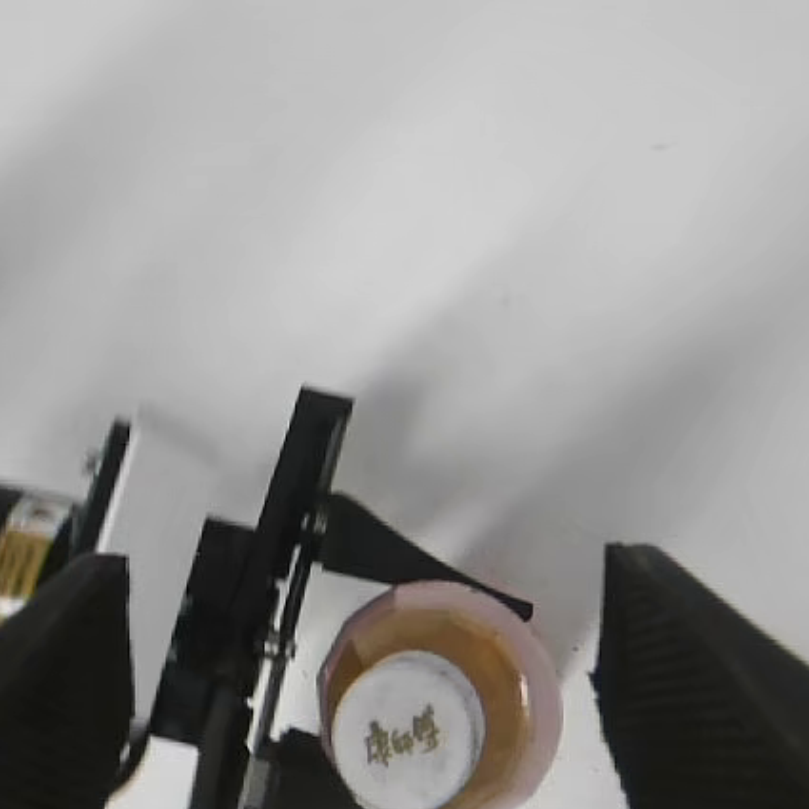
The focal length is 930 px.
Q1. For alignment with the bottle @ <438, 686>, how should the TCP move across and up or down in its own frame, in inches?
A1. To line the gripper up with the bottle @ <438, 686> in its own frame, it should move 0.6 in to the right and 2.0 in down.

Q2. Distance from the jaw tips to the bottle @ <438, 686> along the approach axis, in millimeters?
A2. 47 mm more.

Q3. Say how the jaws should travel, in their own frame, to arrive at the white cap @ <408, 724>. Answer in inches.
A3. Move 0.3 in to the right, 2.2 in down and 1.7 in forward.

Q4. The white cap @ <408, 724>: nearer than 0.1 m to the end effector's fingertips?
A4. Yes.

